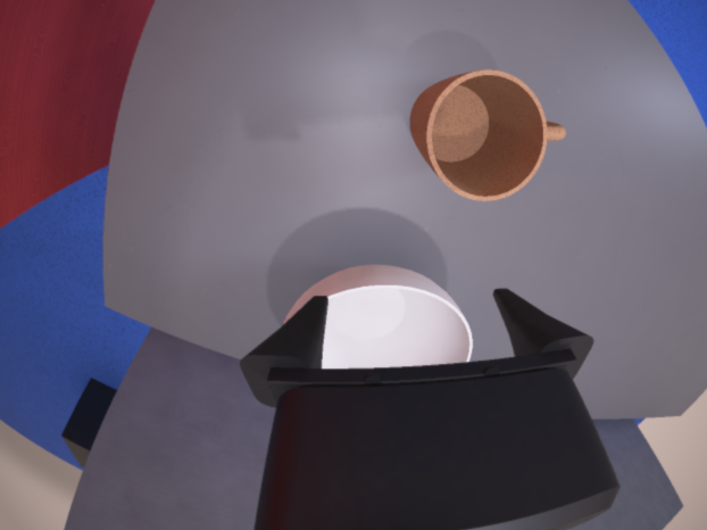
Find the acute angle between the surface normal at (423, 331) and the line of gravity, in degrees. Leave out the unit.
44
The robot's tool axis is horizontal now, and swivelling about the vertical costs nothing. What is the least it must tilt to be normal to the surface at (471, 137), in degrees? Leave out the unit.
90
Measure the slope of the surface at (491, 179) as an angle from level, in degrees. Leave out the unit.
86
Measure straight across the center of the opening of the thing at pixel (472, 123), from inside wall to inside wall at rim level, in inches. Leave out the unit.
3
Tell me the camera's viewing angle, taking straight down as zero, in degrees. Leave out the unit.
31
